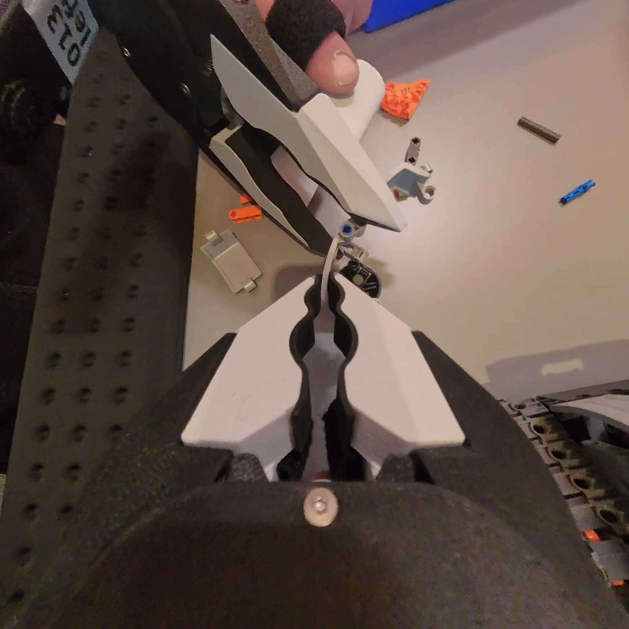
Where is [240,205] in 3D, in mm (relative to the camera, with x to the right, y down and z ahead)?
(-55, -83, 221)

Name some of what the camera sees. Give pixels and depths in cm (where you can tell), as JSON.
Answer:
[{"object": "larger tracked build", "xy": [599, 466], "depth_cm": 12.2}, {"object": "black wheel", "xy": [362, 280]}]

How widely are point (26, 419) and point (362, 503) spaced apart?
23.1 cm

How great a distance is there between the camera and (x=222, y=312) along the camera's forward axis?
0.209 m

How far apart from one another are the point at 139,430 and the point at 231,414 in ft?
0.065

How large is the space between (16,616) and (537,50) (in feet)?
1.650

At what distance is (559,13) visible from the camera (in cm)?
22.2

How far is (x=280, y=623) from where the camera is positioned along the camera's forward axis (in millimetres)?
40

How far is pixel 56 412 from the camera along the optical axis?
7.33 inches

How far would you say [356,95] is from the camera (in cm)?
12.6

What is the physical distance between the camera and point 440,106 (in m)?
0.219

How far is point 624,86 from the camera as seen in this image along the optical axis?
0.207 metres

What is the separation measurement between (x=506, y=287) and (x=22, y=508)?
323mm

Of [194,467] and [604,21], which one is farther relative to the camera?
[604,21]

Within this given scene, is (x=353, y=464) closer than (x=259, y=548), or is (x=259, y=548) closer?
(x=259, y=548)

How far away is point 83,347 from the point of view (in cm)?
19.1

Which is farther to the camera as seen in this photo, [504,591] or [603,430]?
[603,430]

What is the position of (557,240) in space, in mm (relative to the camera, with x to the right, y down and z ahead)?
(167, -51, 194)
